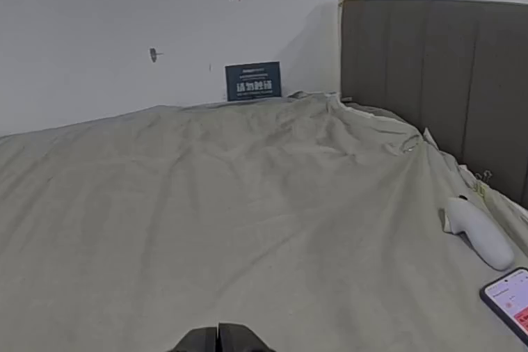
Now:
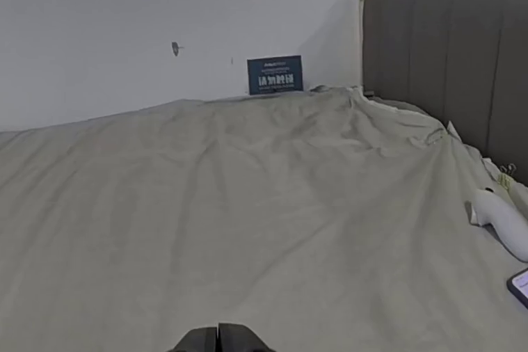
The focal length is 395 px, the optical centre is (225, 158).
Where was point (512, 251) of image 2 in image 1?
[486, 260]
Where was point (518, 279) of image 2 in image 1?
[491, 288]
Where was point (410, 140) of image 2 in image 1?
[386, 147]
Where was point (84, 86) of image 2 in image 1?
[63, 92]
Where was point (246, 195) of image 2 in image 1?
[218, 202]
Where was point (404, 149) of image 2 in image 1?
[379, 156]
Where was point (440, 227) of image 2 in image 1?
[412, 235]
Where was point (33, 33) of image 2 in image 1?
[12, 38]
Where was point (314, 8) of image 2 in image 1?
[293, 15]
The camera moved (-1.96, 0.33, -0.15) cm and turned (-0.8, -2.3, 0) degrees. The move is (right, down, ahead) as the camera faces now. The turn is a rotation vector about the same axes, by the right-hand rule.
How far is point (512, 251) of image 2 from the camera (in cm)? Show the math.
Same point in image 1: (486, 260)
Lens distortion: too large to triangulate
Depth by eye ≈ 40.0 cm
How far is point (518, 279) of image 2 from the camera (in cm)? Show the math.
Same point in image 1: (491, 288)
Lens distortion: too large to triangulate
Depth by eye ≈ 35.8 cm
